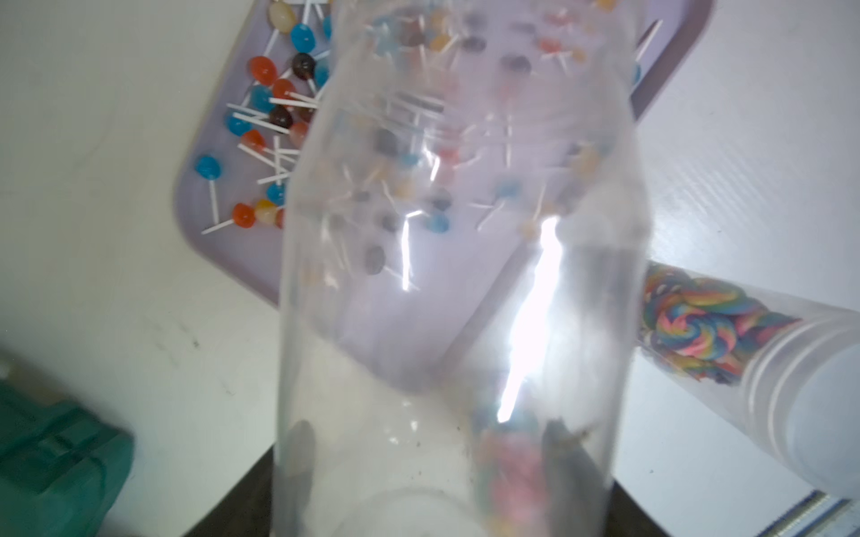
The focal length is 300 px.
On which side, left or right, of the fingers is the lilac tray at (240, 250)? left
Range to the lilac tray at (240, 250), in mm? 216 mm
